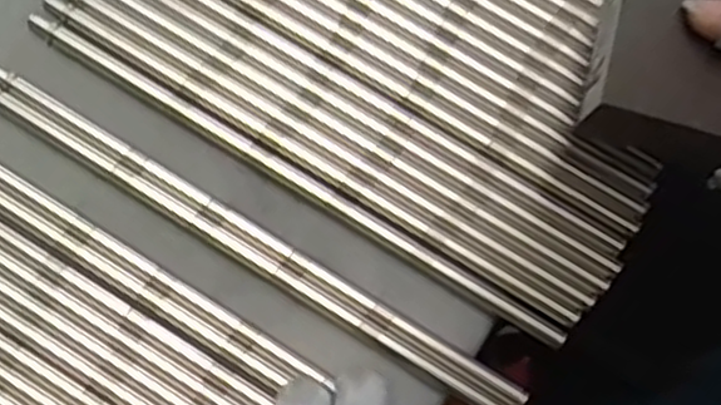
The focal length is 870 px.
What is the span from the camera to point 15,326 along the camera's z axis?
0.287 meters

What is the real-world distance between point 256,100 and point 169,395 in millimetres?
111

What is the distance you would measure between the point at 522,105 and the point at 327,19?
3.11 inches

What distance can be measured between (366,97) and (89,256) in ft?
0.383

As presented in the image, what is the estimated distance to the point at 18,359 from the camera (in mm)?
285

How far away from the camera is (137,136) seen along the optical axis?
1.022 ft

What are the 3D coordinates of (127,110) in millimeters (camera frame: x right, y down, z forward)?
(-87, -34, 314)

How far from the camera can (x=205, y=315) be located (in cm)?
29.8

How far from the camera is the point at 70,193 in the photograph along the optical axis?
30.4 centimetres

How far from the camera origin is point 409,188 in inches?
12.60

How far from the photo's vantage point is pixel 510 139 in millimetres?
330

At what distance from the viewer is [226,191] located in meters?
0.312

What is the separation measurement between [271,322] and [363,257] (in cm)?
4.1

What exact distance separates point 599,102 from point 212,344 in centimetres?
14.8

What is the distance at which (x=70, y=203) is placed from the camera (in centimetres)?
30.2

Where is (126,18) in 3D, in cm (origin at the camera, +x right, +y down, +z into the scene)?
(-8.9, -6.9, 32.2)

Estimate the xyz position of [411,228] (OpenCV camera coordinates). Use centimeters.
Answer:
(1.7, 1.0, 31.7)

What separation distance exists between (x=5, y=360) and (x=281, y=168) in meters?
0.119
